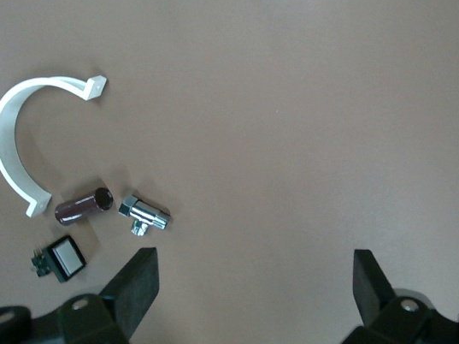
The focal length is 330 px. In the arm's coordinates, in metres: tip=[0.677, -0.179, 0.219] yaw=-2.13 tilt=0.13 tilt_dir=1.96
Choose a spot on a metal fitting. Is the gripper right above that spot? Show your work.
Metal fitting: at (147, 216)
Spot straight below the gripper: (282, 157)
Gap right in the picture ≈ -0.163 m
Gap up in the picture ≈ -0.069 m
Picture right, in the arm's axes = (cos(yaw), sin(yaw)) = (cos(-2.13), sin(-2.13)) = (-0.531, -0.848)
Picture up, in the arm's axes = (-sin(yaw), cos(yaw)) = (0.848, -0.531)
Move = gap right * picture right + gap up * picture up = -0.163 * (-0.531, -0.848) + (-0.069) * (0.848, -0.531) = (0.028, 0.175) m
New position = tip + move = (0.677, -0.179) + (0.028, 0.175) = (0.705, -0.004) m
Length of the move = sqrt(0.028^2 + 0.175^2) = 0.177 m
Lined up (within 0.02 m)? 0.177 >= 0.02, so no
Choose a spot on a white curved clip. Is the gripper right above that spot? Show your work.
White curved clip: at (90, 89)
Spot straight below the gripper: (282, 157)
Gap right in the picture ≈ -0.210 m
Gap up in the picture ≈ 0.083 m
Picture right, in the arm's axes = (cos(yaw), sin(yaw)) = (cos(-2.13), sin(-2.13)) = (-0.531, -0.848)
Picture up, in the arm's axes = (-sin(yaw), cos(yaw)) = (0.848, -0.531)
Move = gap right * picture right + gap up * picture up = -0.210 * (-0.531, -0.848) + 0.083 * (0.848, -0.531) = (0.182, 0.134) m
New position = tip + move = (0.677, -0.179) + (0.182, 0.134) = (0.859, -0.045) m
Length of the move = sqrt(0.182^2 + 0.134^2) = 0.226 m
Lined up (within 0.02 m)? 0.226 >= 0.02, so no
